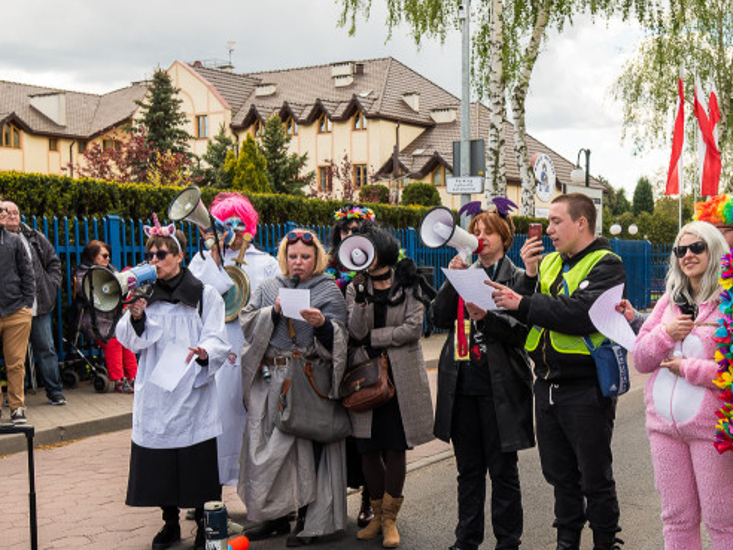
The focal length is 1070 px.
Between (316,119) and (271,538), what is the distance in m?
58.4

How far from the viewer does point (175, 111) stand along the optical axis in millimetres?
55783

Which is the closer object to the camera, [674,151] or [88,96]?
[674,151]

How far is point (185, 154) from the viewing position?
2197 inches

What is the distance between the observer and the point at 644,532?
20.8 feet

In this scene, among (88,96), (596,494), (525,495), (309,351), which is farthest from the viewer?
(88,96)

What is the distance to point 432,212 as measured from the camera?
5471 mm

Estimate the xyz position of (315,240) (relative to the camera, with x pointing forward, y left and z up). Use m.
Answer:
(6.48, 0.30, 0.20)

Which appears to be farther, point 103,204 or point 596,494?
point 103,204

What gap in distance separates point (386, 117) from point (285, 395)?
55657mm

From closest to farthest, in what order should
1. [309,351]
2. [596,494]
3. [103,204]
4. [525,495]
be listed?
1. [596,494]
2. [309,351]
3. [525,495]
4. [103,204]

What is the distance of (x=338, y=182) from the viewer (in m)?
62.7

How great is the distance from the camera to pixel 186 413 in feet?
19.9

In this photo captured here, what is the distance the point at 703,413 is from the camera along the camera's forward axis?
459 cm

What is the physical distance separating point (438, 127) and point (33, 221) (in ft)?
170

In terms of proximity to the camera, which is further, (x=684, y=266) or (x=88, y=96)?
(x=88, y=96)

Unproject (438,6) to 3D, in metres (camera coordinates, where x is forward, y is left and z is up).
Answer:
(23.92, -1.63, 5.92)

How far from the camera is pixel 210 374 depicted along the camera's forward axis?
6119 mm

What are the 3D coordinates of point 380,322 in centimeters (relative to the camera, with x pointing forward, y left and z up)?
(641, -9, -29)

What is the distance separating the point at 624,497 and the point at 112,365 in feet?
23.9

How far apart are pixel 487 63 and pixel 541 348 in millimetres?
19874

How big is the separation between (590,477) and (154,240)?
2.77 m

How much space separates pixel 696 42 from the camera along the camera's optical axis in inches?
1431
